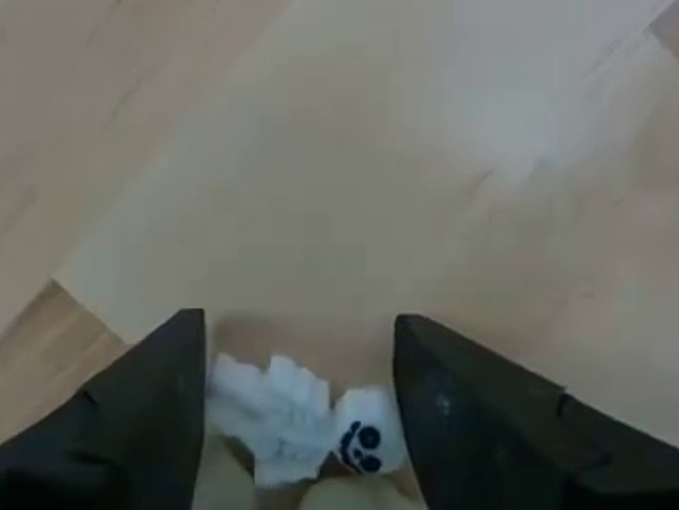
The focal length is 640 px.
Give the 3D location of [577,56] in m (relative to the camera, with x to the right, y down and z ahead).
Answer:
(0.036, -0.031, 0.104)

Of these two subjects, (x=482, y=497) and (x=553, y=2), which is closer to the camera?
(x=482, y=497)

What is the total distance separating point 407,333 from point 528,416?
0.029 meters

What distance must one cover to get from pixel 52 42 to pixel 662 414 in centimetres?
12.0

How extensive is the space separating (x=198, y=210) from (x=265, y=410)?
0.037m

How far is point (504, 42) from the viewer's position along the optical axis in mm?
103

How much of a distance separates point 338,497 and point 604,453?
58mm

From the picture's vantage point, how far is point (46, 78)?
3.98 inches

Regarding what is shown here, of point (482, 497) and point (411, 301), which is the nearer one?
point (482, 497)

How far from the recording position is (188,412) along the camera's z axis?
0.083m

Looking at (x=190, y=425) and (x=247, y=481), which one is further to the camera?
(x=247, y=481)

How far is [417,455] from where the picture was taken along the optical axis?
9.9cm

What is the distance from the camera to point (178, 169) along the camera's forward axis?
105mm

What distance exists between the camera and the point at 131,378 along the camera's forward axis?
76 mm

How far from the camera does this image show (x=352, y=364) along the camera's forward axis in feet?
0.371

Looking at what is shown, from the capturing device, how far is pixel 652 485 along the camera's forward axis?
5.9 centimetres

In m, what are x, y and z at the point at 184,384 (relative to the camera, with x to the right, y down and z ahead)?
(-0.020, 0.016, 0.080)

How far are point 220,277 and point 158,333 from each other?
0.019 m

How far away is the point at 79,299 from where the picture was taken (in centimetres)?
10.9

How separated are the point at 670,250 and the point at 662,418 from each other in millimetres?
29

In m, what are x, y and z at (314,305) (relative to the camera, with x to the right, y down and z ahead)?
(-0.005, 0.009, 0.111)
